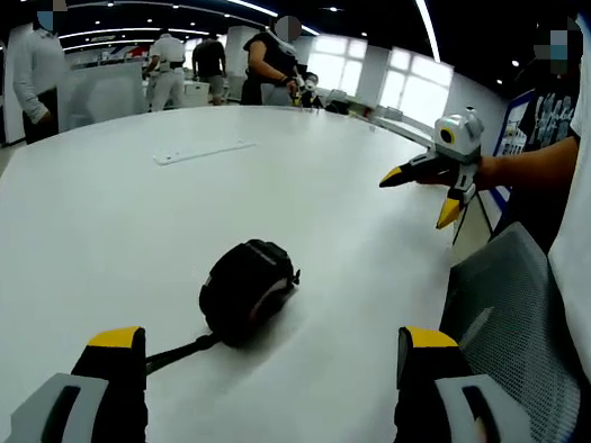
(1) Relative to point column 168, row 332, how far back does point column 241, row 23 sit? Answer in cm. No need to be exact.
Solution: 426
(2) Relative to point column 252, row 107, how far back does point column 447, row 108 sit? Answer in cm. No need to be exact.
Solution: 301
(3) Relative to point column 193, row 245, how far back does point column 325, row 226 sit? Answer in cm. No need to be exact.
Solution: 11
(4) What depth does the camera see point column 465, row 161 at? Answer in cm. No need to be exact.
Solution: 29
